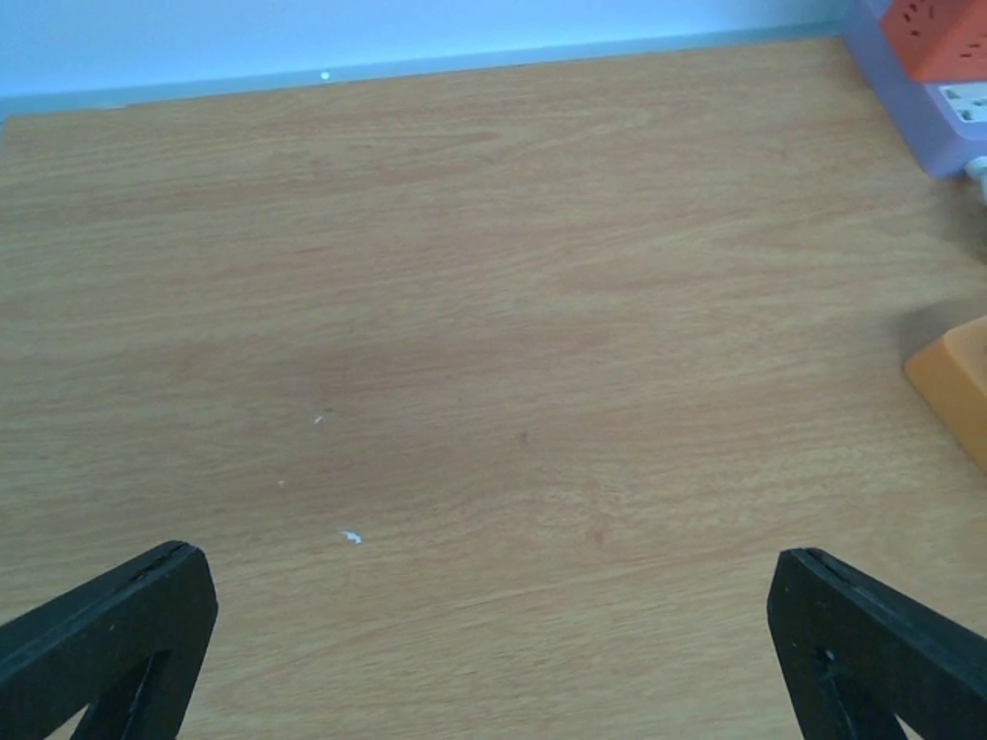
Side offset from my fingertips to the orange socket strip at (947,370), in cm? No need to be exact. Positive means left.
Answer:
-22
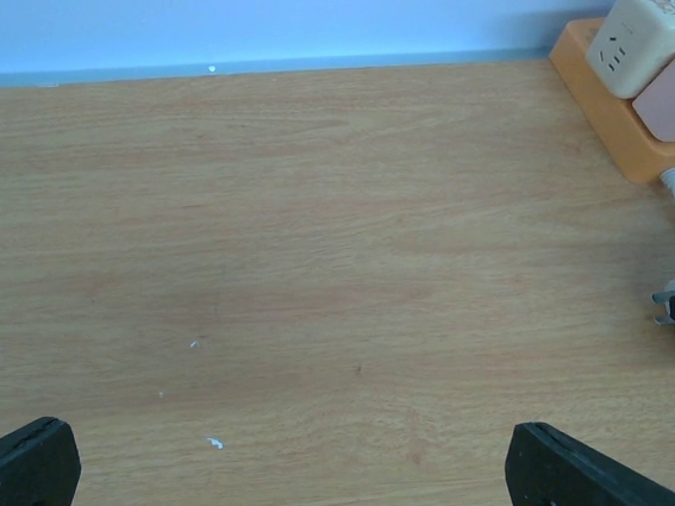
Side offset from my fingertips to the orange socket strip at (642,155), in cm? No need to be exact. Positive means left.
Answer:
-25
